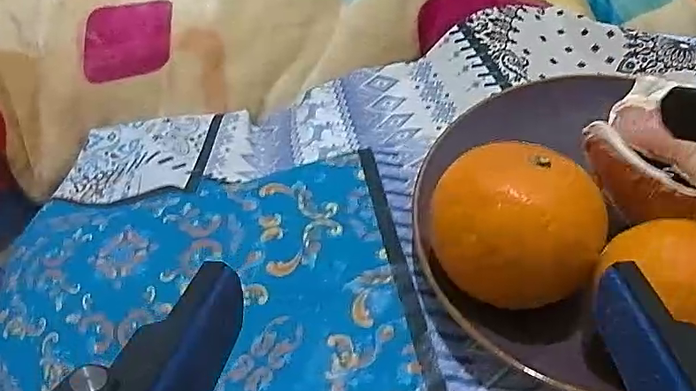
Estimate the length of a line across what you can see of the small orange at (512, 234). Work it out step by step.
Actual size ≈ 6.0 cm
Edges: (486, 302), (546, 148)
Apparent size = √((546 − 486)² + (302 − 148)²) = 165 px
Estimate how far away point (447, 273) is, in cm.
19.3
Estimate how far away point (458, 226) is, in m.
0.183
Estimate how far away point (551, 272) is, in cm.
17.5
